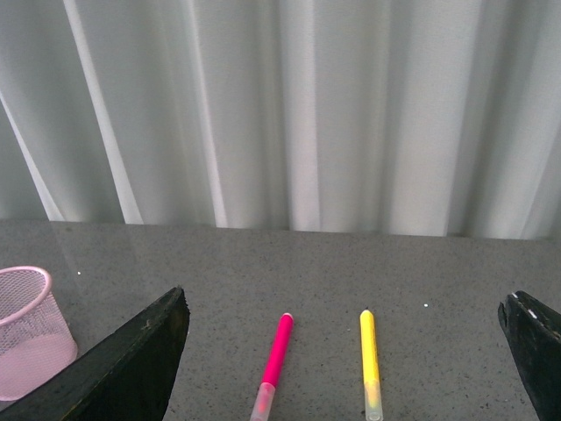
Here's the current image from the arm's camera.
How far away along the pointing direction is the pink pen from the gripper fingertips? Tell me briefly.
=> 0.173 m in the pointing direction.
Across and up/down, how far is the pink pen from where the TCP is pointing? Tell me briefly.
=> Correction is 0.045 m left and 0.254 m down.
